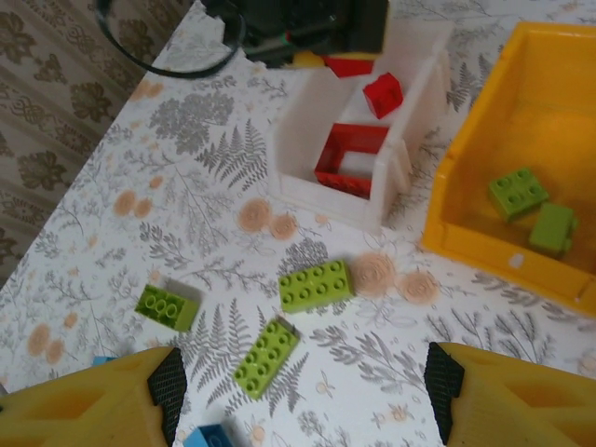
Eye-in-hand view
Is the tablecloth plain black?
No, it is white with a printed pattern of leaves and flowers.
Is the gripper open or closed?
It is open.
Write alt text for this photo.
Toy building bricks lie on a patterned cloth and in white and orange-yellow bins, seen from a robot gripper.
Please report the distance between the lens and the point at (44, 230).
55 cm.
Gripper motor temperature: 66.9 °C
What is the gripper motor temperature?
The gripper motor temperature is 66.9 °C.
